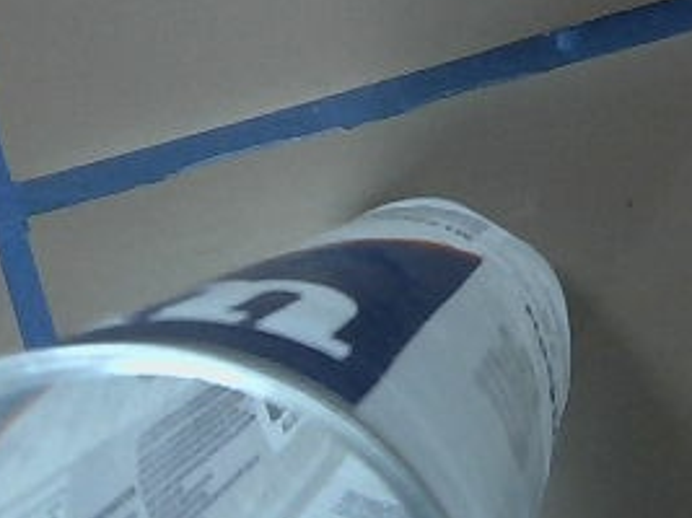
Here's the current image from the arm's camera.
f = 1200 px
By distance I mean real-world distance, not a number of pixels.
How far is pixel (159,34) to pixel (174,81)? 16 mm.
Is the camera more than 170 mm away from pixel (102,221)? Yes.
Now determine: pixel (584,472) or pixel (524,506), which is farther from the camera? Pixel (584,472).
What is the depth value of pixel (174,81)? 390 mm.
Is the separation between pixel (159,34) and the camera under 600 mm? Yes.
